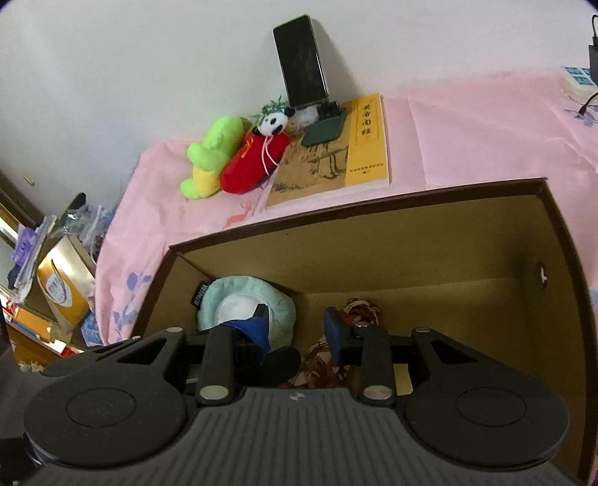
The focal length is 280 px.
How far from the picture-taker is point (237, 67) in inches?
17.56

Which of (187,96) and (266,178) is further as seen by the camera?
(187,96)

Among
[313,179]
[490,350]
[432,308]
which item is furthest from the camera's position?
[313,179]

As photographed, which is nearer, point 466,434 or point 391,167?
point 466,434

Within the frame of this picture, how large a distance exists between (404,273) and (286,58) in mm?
384

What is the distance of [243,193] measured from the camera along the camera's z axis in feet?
1.57

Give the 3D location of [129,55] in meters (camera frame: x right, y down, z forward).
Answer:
(-0.373, -0.418, 0.420)

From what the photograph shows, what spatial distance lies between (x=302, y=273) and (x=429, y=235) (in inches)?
4.56

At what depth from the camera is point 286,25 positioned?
0.35 meters

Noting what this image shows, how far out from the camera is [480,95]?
319 mm

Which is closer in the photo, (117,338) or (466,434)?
(466,434)

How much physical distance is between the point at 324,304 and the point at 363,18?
1.422ft

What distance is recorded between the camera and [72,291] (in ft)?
1.72

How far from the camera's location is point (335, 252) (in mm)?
211

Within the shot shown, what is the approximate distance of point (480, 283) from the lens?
0.640 ft

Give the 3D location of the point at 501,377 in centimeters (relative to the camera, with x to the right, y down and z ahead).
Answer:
(5.7, 3.7, 5.6)

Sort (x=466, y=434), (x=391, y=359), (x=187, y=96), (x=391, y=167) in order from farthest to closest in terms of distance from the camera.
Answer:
(x=187, y=96), (x=391, y=167), (x=391, y=359), (x=466, y=434)

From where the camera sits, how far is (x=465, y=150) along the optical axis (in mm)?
281

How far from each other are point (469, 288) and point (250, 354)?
0.19 metres

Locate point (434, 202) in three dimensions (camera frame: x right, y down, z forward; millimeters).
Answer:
(80, -25, 149)

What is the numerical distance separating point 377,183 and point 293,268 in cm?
15.2

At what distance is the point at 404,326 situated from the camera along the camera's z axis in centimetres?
21.2

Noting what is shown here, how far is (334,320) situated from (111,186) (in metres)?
1.03
